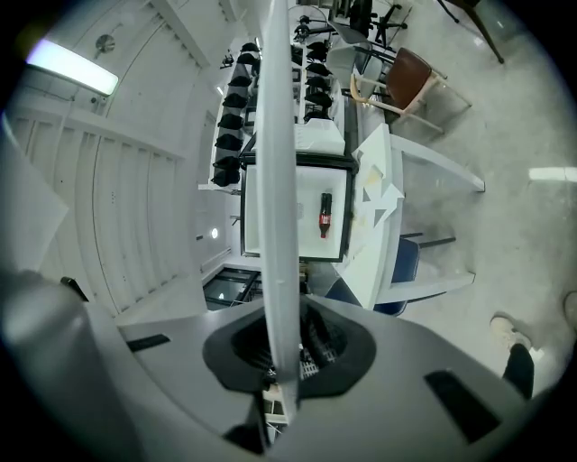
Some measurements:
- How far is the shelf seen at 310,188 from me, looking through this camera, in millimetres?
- 727mm
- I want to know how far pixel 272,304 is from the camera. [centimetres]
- 6.2cm
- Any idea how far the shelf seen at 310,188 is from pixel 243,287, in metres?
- 5.316m
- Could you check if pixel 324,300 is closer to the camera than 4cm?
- Nope
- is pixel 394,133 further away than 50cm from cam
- Yep
